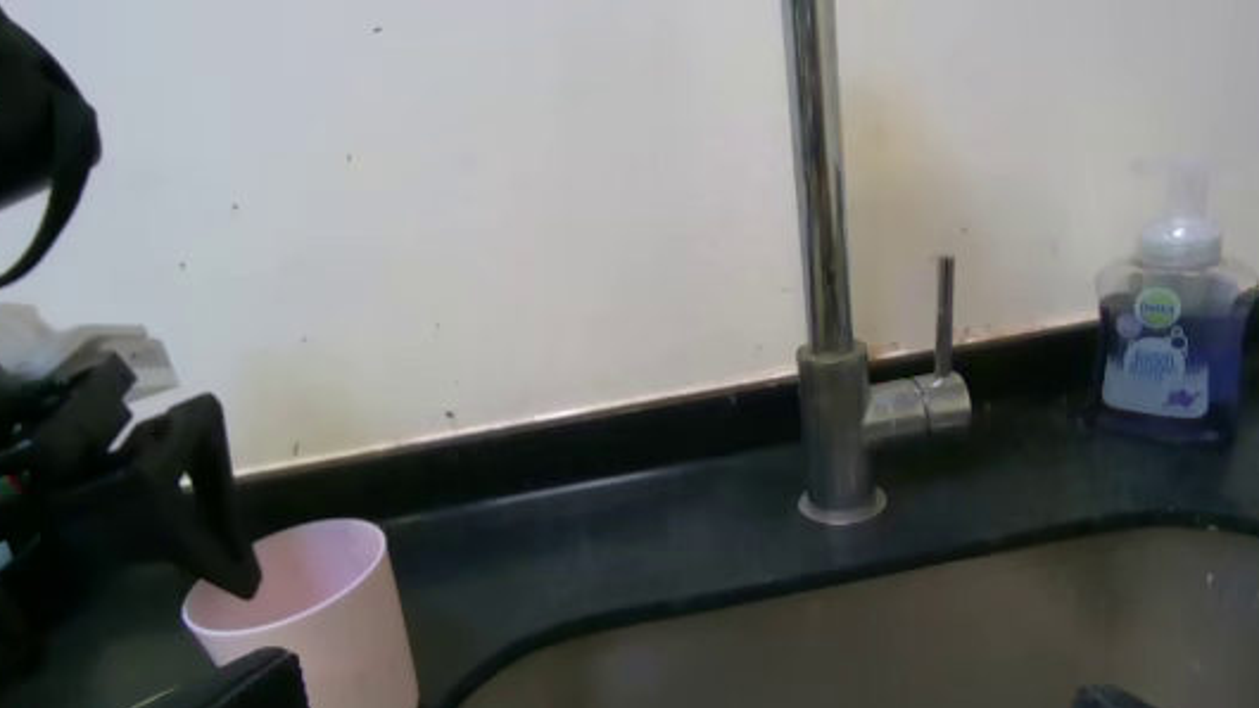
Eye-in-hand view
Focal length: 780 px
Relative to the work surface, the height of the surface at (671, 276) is 4.9 inches.
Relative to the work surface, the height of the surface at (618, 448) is 0.8 inches.
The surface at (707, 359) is 2.6 inches above the work surface.
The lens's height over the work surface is 9.7 inches.
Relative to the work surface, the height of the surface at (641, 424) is 1.3 inches.
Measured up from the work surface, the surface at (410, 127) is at 9.3 inches.
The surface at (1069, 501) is 0.0 inches above the work surface.
